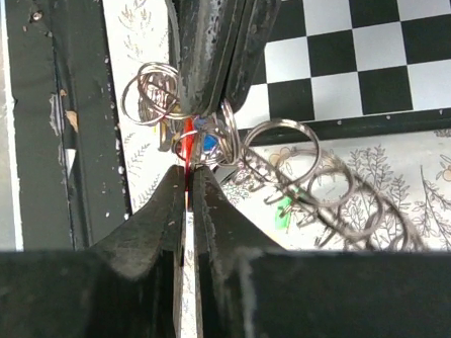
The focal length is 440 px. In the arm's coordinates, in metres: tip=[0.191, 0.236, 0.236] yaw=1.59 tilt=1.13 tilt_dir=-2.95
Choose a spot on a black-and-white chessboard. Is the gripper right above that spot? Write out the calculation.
Black-and-white chessboard: pixel (436, 34)
Going straight down, the gripper lands at: (286, 203)
Offset right in the picture ≈ 0.120 m
Offset up in the picture ≈ 0.121 m
Picture right, in the arm's axes = (cos(yaw), sin(yaw)) = (cos(1.59), sin(1.59)) = (-0.019, 1.000)
Picture up, in the arm's axes = (-sin(yaw), cos(yaw)) = (-1.000, -0.019)
Move = offset right × picture right + offset up × picture up = 0.120 × (-0.019, 1.000) + 0.121 × (-1.000, -0.019) = (-0.123, 0.118) m
Target = tip + move = (0.191, 0.236) + (-0.123, 0.118) = (0.068, 0.354) m
Distance to move = √((-0.123)² + 0.118²) = 0.170 m
Lined up (within 0.02 m)? 0.170 ≥ 0.02, so no
